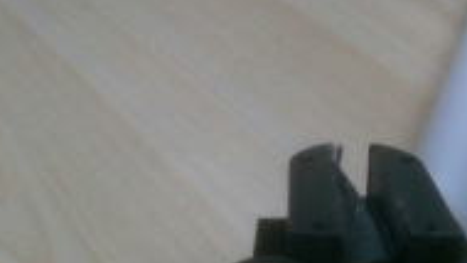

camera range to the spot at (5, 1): 23.8 centimetres
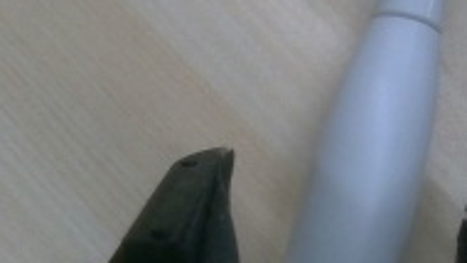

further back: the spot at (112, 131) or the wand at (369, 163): the spot at (112, 131)
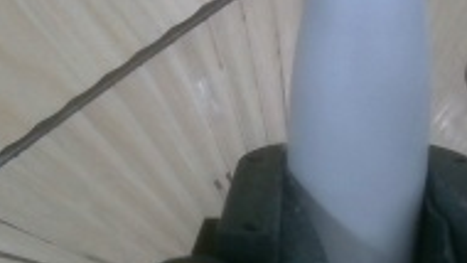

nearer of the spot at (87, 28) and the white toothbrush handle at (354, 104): the white toothbrush handle at (354, 104)
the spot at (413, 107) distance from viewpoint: 8.0 centimetres
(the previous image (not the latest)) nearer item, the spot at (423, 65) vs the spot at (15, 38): the spot at (423, 65)
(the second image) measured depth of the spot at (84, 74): 14.6 centimetres
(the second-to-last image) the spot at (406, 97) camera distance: 11.8 centimetres
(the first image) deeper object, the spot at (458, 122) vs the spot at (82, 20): the spot at (82, 20)
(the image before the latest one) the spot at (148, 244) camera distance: 7.0 centimetres
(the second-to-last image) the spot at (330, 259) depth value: 11.1 centimetres
